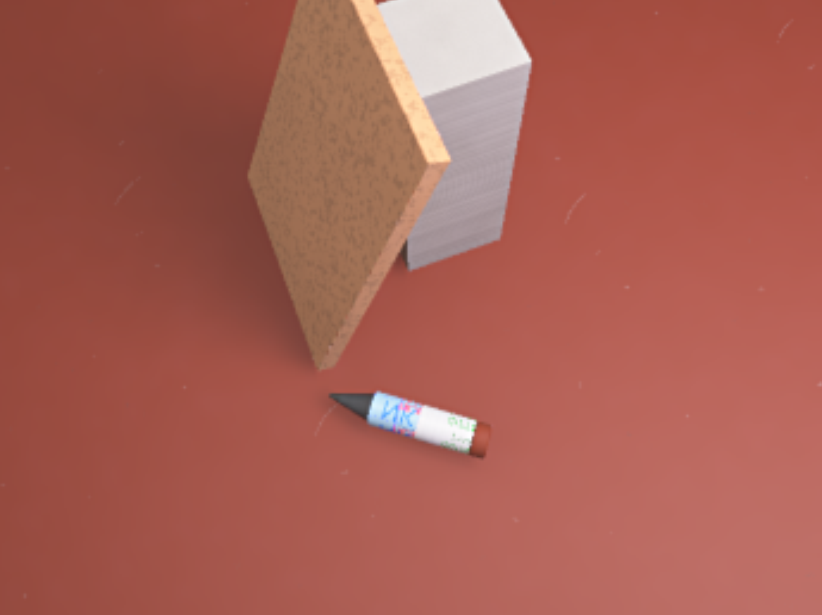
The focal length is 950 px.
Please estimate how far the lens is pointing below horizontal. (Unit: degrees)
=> approx. 67°
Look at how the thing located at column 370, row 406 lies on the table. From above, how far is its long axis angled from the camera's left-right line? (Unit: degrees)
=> approx. 17°
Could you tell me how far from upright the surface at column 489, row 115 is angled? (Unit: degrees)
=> approx. 0°
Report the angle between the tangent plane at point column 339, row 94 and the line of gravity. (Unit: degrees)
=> approx. 19°
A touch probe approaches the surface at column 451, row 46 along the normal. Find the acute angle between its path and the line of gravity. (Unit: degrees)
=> approx. 0°
